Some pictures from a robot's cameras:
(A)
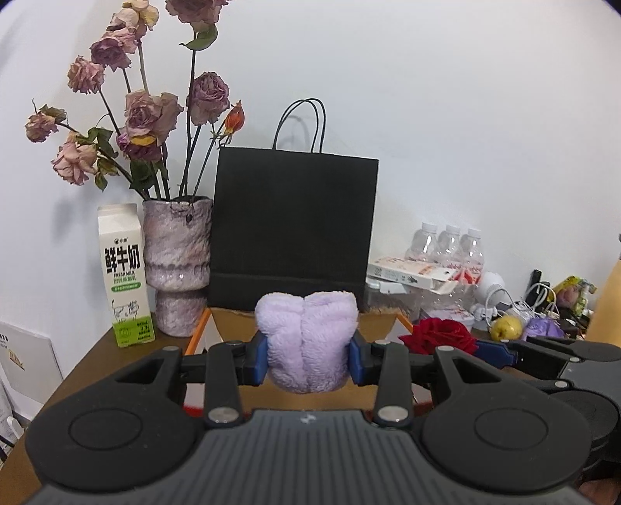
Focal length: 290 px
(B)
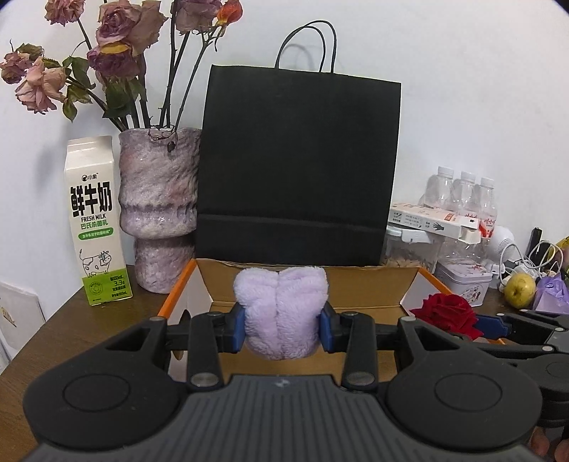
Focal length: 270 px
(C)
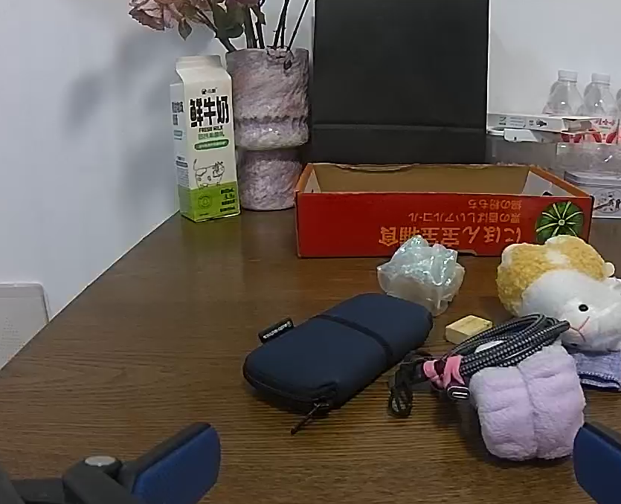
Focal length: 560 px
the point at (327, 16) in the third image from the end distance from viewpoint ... 442 mm
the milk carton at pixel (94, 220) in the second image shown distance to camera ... 281 mm
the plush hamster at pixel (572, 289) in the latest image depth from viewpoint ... 356 mm
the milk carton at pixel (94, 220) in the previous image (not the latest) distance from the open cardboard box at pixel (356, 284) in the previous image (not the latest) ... 365 mm
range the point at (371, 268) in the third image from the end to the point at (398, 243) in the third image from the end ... 119 mm
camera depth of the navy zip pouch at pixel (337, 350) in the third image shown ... 334 mm
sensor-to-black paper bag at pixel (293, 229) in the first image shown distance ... 445 mm
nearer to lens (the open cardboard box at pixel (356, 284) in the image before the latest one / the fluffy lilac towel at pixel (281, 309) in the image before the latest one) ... The fluffy lilac towel
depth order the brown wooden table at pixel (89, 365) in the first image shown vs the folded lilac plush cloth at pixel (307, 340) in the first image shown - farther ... The brown wooden table
